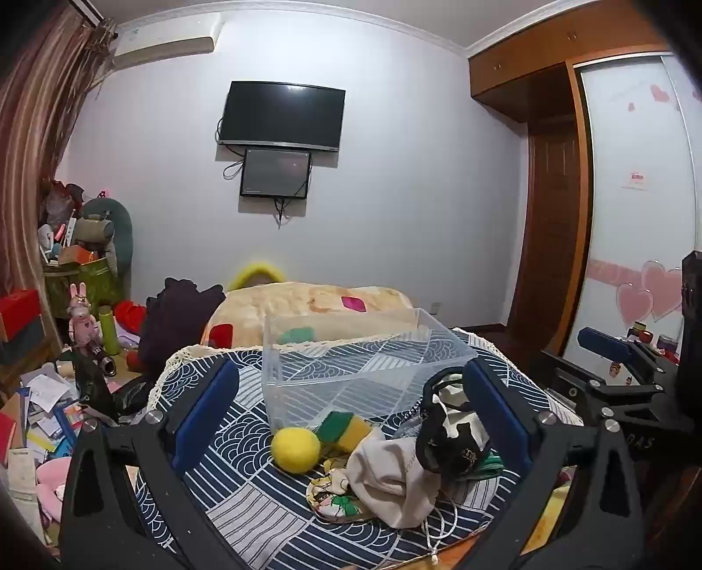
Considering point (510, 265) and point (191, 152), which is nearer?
point (191, 152)

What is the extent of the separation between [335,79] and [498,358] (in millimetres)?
1827

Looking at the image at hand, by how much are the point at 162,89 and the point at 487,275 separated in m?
2.91

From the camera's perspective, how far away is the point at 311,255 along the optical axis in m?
1.69

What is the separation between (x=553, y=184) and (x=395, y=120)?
1415 mm

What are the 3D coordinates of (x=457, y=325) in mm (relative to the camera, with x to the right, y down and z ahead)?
(916, 367, 2183)

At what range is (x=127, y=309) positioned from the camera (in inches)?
32.47

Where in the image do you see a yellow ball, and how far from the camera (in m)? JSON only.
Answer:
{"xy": [295, 450], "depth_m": 0.209}

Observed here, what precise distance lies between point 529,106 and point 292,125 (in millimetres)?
1885

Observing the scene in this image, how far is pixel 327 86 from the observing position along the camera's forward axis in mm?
1412

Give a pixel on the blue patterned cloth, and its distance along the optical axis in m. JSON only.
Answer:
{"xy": [228, 443], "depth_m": 0.235}

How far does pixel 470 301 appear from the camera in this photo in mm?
2153

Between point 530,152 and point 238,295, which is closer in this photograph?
point 238,295

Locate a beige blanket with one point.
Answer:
(307, 307)

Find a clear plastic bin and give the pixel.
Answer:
(351, 373)

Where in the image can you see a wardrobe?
(636,197)

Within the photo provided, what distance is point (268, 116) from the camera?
4.340ft

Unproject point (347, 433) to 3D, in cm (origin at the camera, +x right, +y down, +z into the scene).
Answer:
(-0.3, 13.0, 20.9)

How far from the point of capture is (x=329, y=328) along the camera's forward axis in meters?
0.42

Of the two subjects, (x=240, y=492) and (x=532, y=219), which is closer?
(x=240, y=492)

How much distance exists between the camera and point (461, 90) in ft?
5.40

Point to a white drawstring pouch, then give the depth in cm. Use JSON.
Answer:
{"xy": [391, 478], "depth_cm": 16.4}

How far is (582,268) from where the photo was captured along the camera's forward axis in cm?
101.0
